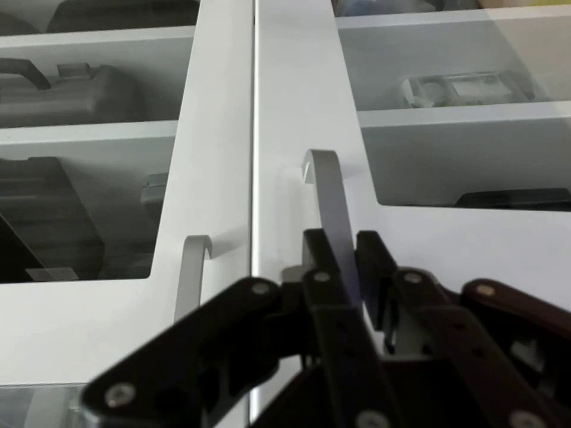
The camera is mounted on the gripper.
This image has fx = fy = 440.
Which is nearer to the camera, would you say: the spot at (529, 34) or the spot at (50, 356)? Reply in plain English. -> Closer: the spot at (50, 356)
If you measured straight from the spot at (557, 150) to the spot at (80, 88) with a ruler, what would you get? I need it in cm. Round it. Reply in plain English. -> Roughly 56 cm.
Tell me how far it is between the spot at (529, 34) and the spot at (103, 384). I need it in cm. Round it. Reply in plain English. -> 68 cm or so.
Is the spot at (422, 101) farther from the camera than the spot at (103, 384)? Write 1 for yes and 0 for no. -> 1
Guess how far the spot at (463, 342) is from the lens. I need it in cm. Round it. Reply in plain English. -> 9 cm.
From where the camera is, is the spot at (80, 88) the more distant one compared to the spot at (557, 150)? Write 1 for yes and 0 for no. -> 1
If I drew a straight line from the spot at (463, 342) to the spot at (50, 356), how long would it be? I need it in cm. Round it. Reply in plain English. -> Straight line: 22 cm.
